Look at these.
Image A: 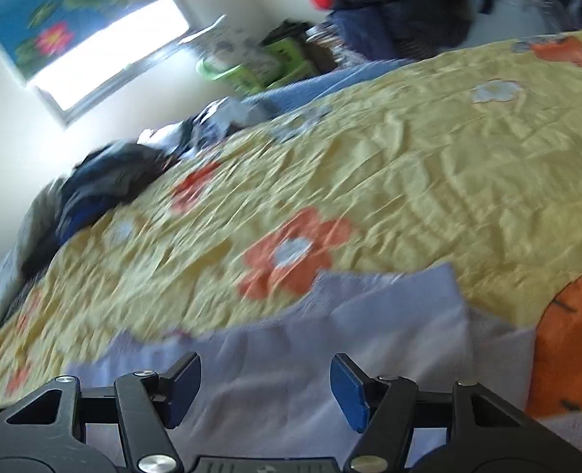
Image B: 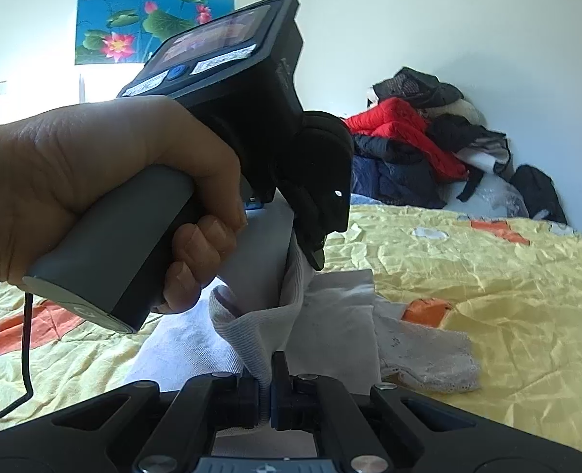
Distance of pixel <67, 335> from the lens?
~26.3 centimeters.
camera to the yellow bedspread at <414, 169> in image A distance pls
~28.2 centimeters.
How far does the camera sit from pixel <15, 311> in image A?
~76.4 centimeters.
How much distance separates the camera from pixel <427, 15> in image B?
~188.8 centimeters.
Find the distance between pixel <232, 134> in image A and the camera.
~73.5 centimeters.
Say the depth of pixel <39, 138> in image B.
~8.8 centimeters.
